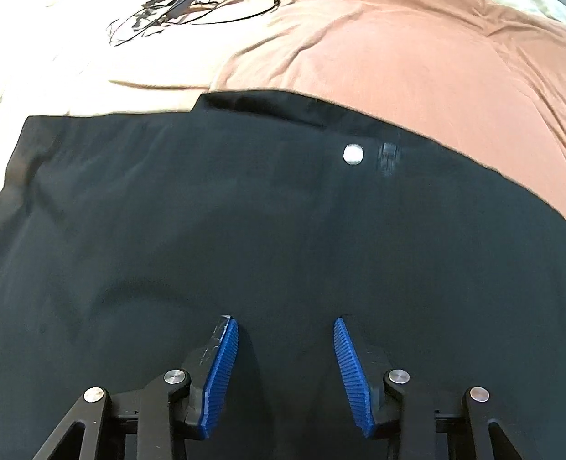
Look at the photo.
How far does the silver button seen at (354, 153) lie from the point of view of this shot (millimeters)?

About 157 millimetres from the camera.

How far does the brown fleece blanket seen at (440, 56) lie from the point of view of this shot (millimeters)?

About 277 millimetres from the camera.

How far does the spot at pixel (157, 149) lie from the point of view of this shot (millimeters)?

About 157 millimetres from the camera.

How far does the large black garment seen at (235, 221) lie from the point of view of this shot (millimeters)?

About 137 millimetres from the camera.

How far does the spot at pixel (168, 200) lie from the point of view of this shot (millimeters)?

About 142 millimetres from the camera.

